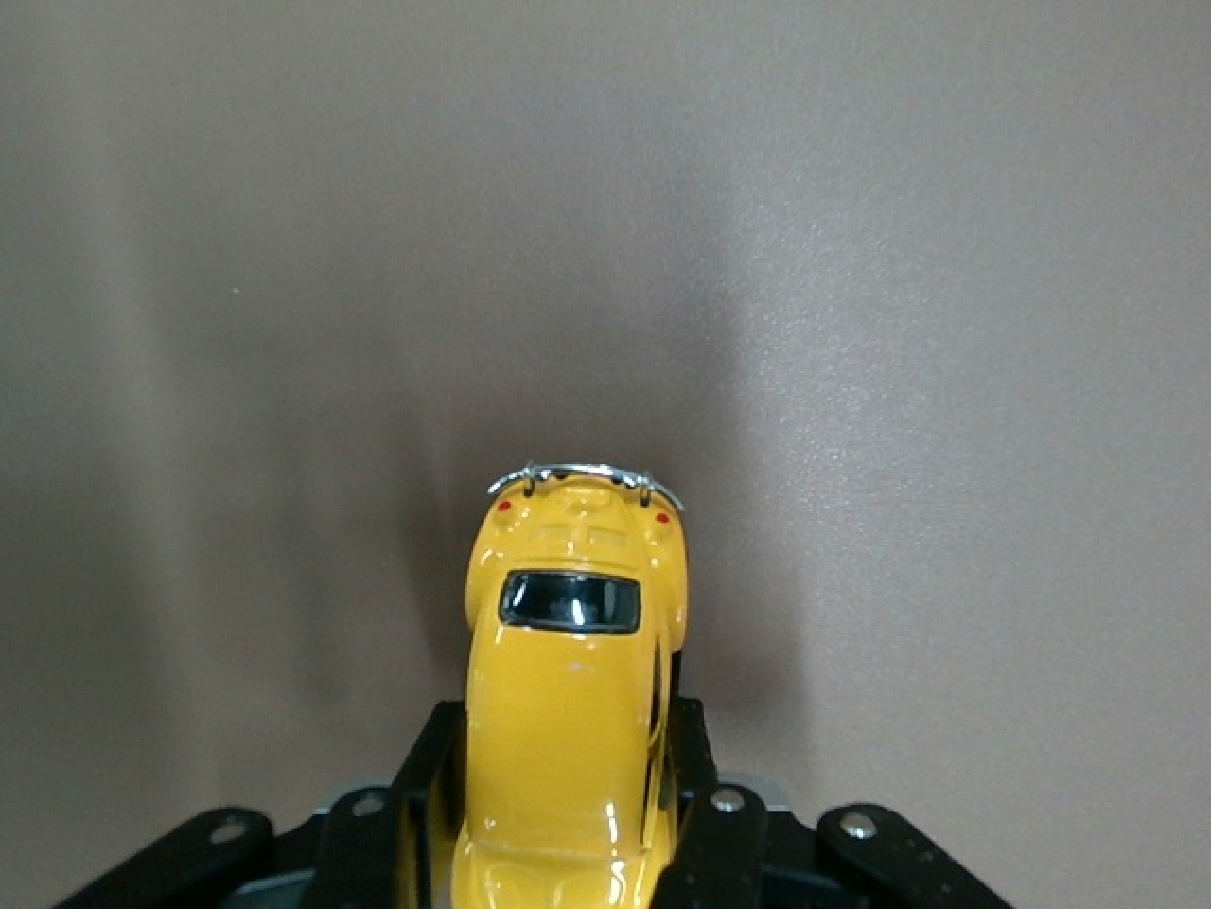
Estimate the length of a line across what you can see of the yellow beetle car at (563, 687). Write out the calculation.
Actual size ≈ 3.7 cm
Edge pixels: (467, 683), (669, 693)
Size in the image = √((669 − 467)² + (693 − 683)²) = 202 px
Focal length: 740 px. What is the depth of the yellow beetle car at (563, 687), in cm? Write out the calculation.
Distance = focal length × actual size ÷ size in the image = 740 × 3.7 ÷ 202 = 13.6 cm
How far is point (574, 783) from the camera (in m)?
0.128
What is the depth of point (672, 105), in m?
0.154
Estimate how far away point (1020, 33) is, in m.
0.148
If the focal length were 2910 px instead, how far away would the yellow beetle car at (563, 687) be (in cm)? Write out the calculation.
Distance = focal length × actual size ÷ size in the image = 2910 × 3.7 ÷ 202 = 53.3 cm
